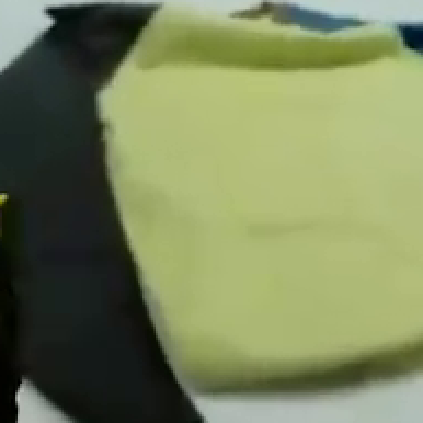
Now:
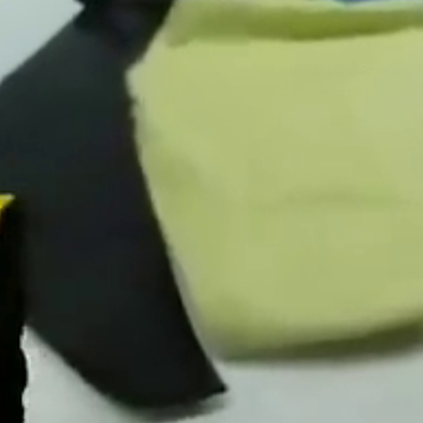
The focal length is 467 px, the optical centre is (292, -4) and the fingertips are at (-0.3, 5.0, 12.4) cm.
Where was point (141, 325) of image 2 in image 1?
[114, 354]
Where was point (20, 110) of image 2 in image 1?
out of view
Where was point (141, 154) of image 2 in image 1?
[112, 179]
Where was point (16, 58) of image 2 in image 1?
out of view
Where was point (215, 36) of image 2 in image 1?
[185, 60]
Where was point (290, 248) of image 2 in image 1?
[263, 280]
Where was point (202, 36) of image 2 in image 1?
[172, 59]
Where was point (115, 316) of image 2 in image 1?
[86, 344]
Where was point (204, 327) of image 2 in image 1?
[178, 358]
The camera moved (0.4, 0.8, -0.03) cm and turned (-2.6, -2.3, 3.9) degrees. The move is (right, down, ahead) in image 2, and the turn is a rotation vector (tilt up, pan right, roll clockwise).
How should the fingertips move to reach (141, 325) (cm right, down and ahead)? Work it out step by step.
Same point in image 1: (114, 354)
Lens distortion: too large to triangulate
Depth ~ 15.5 cm
Right of the camera ~ -6.5 cm
Down from the camera ~ 14.0 cm
From the fingertips = (right, down, depth) - fingertips = (-6.5, 14.0, 15.5) - (-0.3, 5.0, 12.4) = (-6.2, 9.0, 3.1) cm
Would closing now pinch that exact spot? no
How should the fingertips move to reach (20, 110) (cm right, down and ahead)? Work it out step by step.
Same point in image 1: out of view, so can't triangulate
Depth ~ 25.3 cm
Right of the camera ~ -17.2 cm
Down from the camera ~ 7.2 cm
From the fingertips = (right, down, depth) - fingertips = (-17.2, 7.2, 25.3) - (-0.3, 5.0, 12.4) = (-16.9, 2.2, 12.9) cm
Would closing now pinch that exact spot? no
